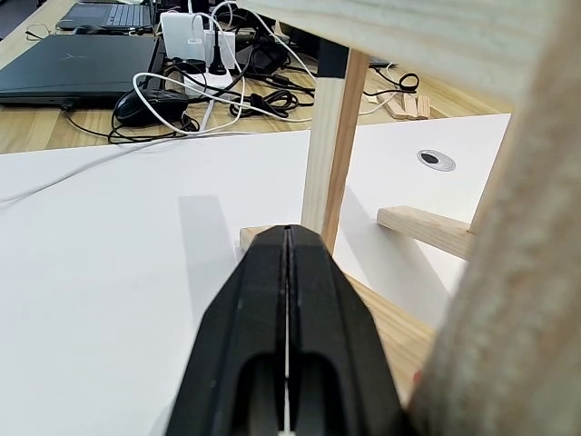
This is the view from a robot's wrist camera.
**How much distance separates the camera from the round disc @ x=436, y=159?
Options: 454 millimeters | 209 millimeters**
454 millimeters

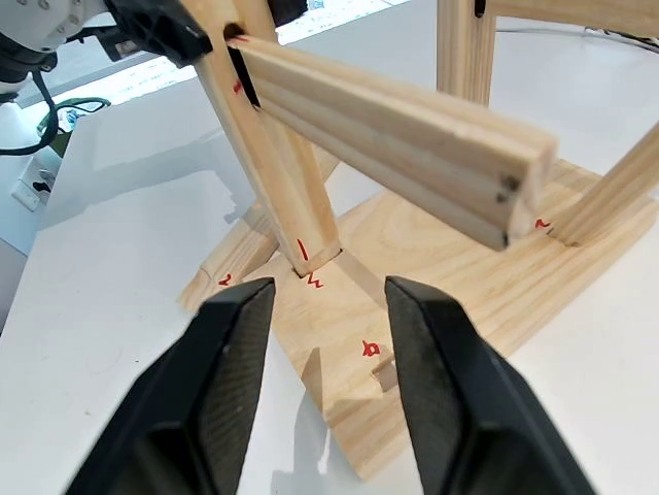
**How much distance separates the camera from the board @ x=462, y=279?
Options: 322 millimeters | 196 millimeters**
196 millimeters

